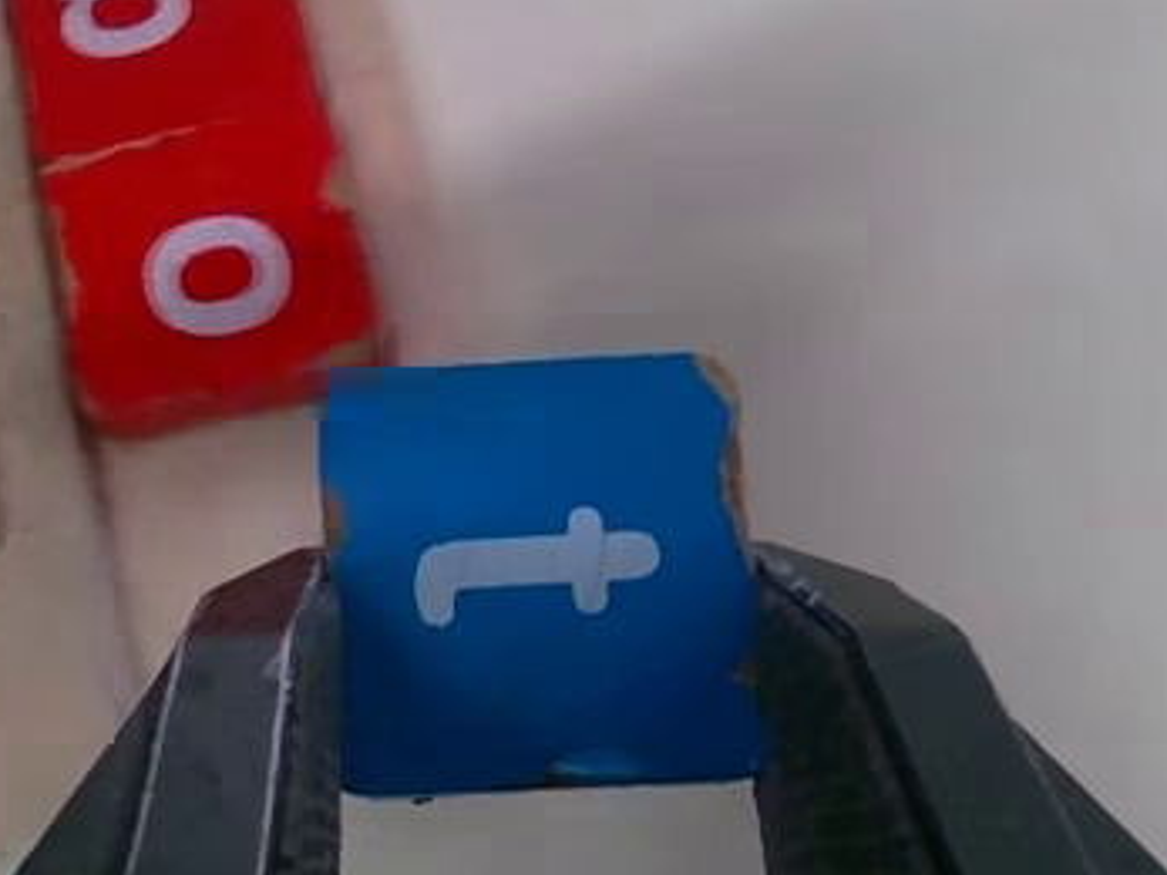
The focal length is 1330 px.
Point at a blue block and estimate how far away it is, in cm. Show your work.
Pixel: (529, 516)
Opposite edges: (529, 365), (551, 782)
Apparent size = sqrt((551 - 529)^2 + (782 - 365)^2) = 418 px
Physical size: about 3.1 cm
Depth = focal length * physical size / apparent size = 1330 * 3.1 / 418 = 9.9 cm
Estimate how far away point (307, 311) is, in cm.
13.3
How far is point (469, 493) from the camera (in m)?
0.10
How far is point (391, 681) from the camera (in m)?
0.09
